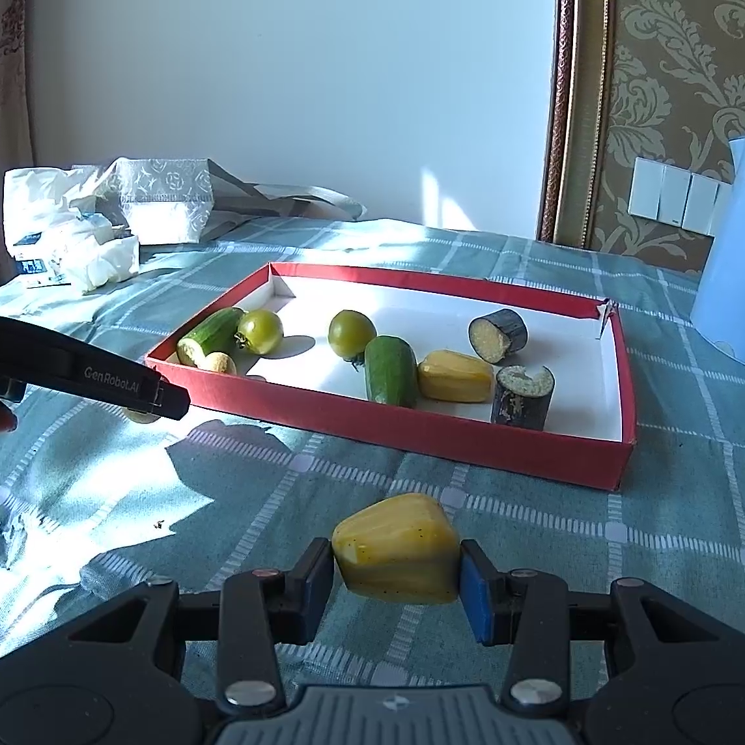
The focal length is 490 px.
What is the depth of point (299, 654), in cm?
18.5
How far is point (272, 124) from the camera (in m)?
0.743
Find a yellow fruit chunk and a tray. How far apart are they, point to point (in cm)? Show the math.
Yellow fruit chunk: pixel (396, 550), depth ≈ 12.5 cm
Tray: pixel (429, 315), depth ≈ 40.6 cm
Offset in the image plane ≈ 13.4 cm
Depth offset = 40.6 - 12.5 = 28.1 cm
Distance = √(offset in the image plane² + depth offset²) = √(13.4² + 28.1²) = 31.1 cm
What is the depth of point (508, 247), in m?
0.591
